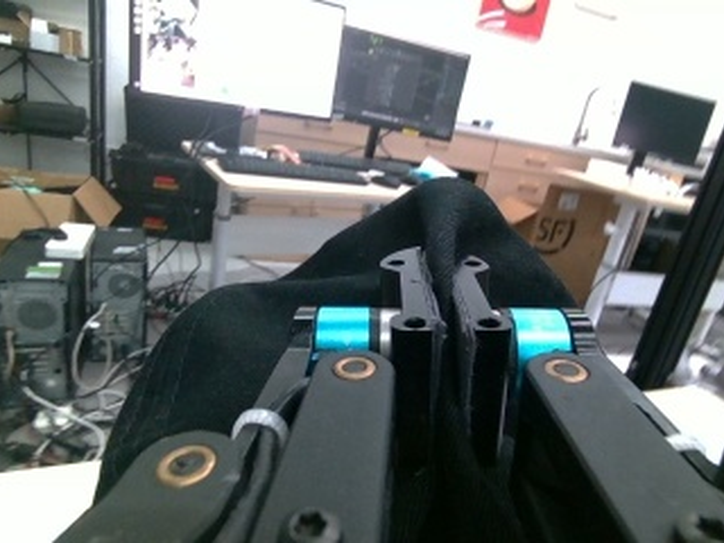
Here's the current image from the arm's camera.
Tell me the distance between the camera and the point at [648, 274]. Approx. 2.1 meters.
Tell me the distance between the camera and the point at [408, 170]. Approx. 1.7 meters.
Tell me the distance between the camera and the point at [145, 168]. Approx. 2.5 meters.
